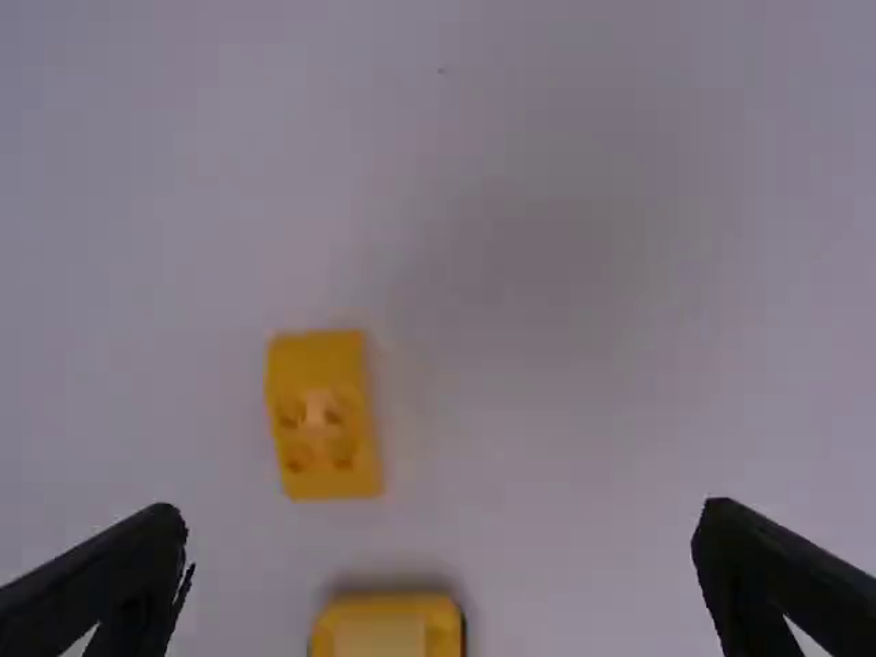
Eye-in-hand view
0.2 m forward along the gripper axis — would that still leave it short of the yellow block at pixel 323,415? Reply YES or NO.
NO
Work out how far left or right the yellow block at pixel 323,415 is from the claw. In metres, please. Tell me briefly.
About 0.039 m to the left.
